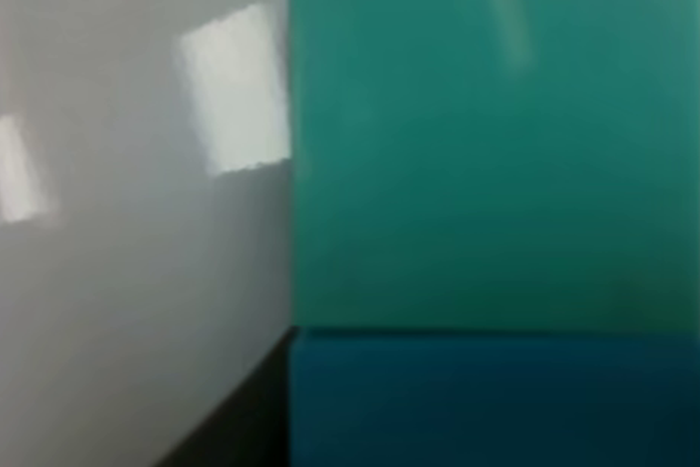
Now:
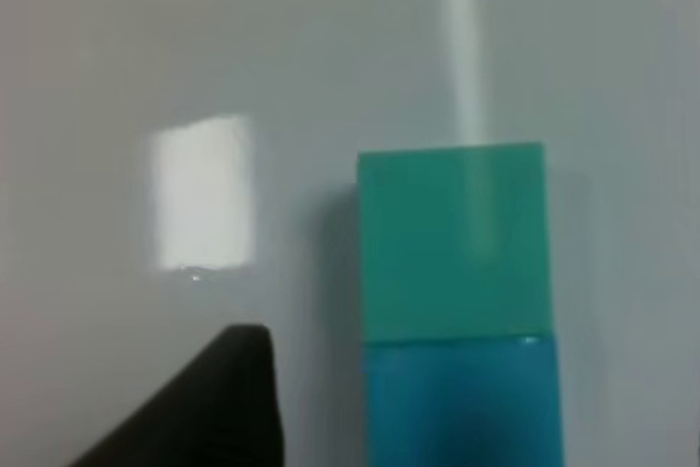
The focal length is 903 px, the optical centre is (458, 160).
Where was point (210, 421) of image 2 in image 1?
on the gripper
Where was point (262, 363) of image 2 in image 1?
on the gripper
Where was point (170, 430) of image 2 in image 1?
on the gripper
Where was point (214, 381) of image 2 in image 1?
on the gripper
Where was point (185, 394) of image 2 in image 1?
on the gripper
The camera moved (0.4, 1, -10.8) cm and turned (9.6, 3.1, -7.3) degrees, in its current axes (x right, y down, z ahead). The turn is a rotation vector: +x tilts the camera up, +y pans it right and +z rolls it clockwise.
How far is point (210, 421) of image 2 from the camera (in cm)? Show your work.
In image 1: it moves with the camera, so can't triangulate
Depth by eye ≈ 9.4 cm
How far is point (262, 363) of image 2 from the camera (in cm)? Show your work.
In image 1: it moves with the camera, so can't triangulate
Depth by eye ≈ 11.1 cm
